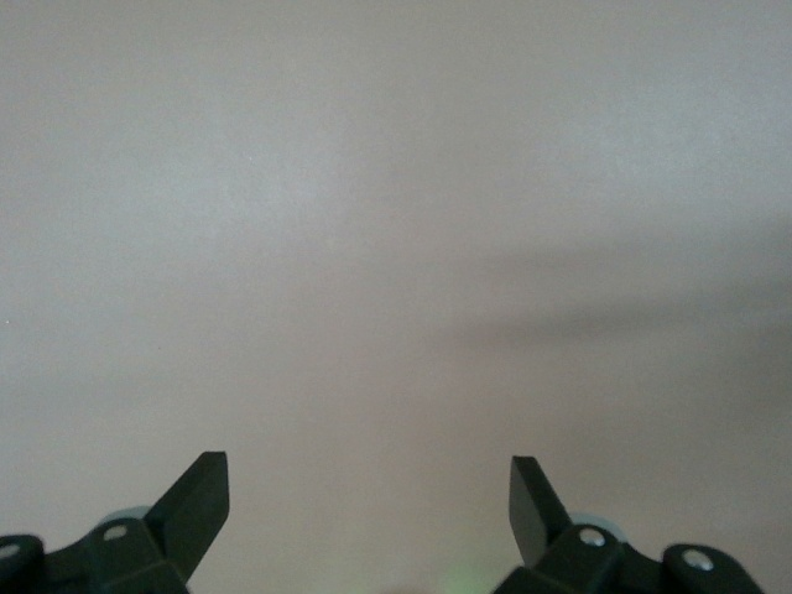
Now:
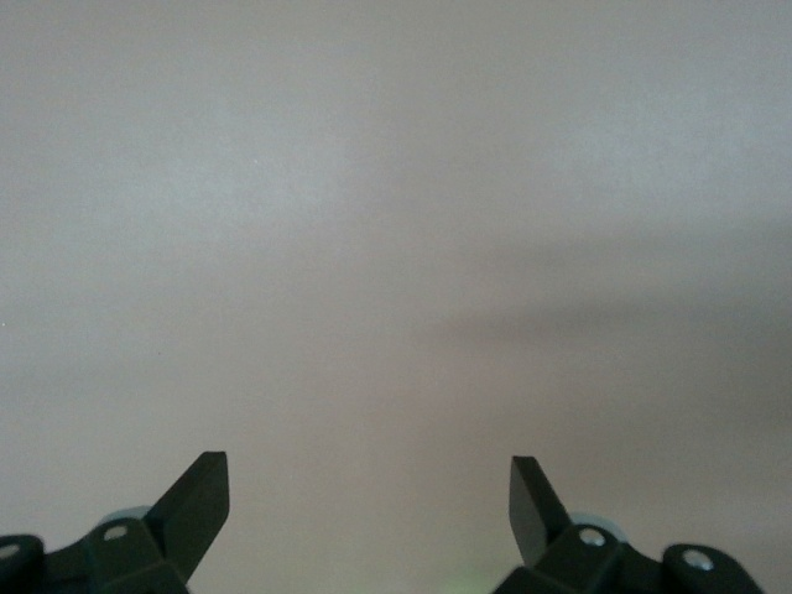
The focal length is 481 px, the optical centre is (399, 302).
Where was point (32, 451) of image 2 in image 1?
[35, 447]
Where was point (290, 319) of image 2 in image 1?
[286, 313]
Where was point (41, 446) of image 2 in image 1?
[44, 441]
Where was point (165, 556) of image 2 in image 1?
on the gripper
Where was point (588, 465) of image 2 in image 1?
[582, 452]
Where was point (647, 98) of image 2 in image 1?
[631, 89]
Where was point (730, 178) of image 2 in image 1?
[715, 167]
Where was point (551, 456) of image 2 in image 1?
[546, 443]
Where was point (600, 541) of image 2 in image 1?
on the gripper
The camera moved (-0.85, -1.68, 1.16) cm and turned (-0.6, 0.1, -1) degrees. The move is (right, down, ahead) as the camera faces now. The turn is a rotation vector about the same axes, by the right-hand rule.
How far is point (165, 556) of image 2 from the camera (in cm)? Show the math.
Same point in image 1: it moves with the camera, so can't triangulate
Depth ≈ 11.5 cm
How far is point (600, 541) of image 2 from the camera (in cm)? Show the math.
Same point in image 1: it moves with the camera, so can't triangulate
Depth ≈ 10.2 cm
